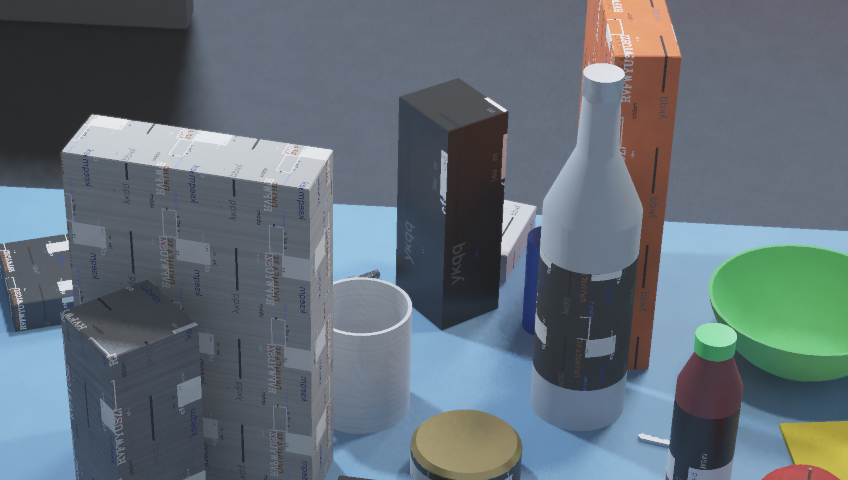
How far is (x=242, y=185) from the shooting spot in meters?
1.339

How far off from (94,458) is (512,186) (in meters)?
2.229

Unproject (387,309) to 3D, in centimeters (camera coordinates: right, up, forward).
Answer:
(-2.9, -5.6, 157.2)

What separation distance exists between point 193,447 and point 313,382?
9.8 centimetres

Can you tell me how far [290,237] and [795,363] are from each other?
0.455 metres

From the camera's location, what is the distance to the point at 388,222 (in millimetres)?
1814

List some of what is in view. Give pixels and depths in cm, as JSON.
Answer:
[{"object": "box", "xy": [37, 280], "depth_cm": 167.1}, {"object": "mug", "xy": [370, 357], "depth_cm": 151.1}]

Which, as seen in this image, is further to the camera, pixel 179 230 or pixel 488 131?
pixel 488 131

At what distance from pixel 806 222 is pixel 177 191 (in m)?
2.306

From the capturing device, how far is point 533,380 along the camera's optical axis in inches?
61.84

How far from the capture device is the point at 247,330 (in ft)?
4.607

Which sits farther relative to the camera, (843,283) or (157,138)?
(843,283)

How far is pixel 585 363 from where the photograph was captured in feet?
5.000

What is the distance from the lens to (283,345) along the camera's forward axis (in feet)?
4.604

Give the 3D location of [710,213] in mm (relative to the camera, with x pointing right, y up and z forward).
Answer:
(513, 47, 3516)

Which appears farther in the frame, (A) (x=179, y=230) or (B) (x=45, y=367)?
(B) (x=45, y=367)

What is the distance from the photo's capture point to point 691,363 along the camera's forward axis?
1436mm

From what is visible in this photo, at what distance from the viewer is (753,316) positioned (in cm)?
167.9
